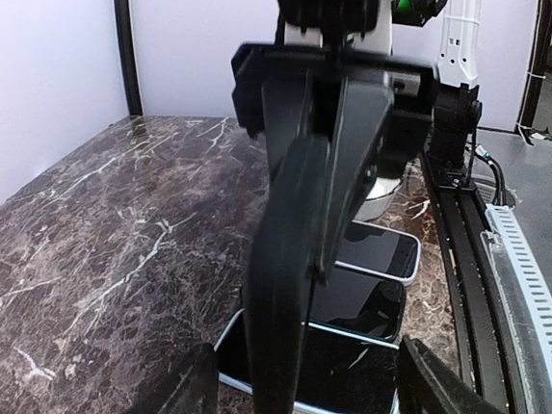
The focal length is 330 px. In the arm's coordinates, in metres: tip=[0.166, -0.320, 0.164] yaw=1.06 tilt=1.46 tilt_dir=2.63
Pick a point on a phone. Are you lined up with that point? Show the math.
Phone: at (381, 252)
Spot straight below the gripper: (308, 359)
Gap right in the image ≈ 0.082 m
Gap up in the image ≈ 0.205 m
Image right, in the arm's axes = (cos(yaw), sin(yaw)) = (cos(1.06), sin(1.06)) = (0.489, 0.872)
Image up, in the arm's axes = (-sin(yaw), cos(yaw)) = (-0.872, 0.489)
Move = gap right * image right + gap up * image up = 0.082 * (0.489, 0.872) + 0.205 * (-0.872, 0.489) = (-0.139, 0.172) m
Target = tip + move = (0.166, -0.320) + (-0.139, 0.172) = (0.027, -0.148) m
Length of the move = sqrt((-0.139)^2 + 0.172^2) = 0.221 m
Lined up (within 0.02 m)? 0.221 >= 0.02, so no
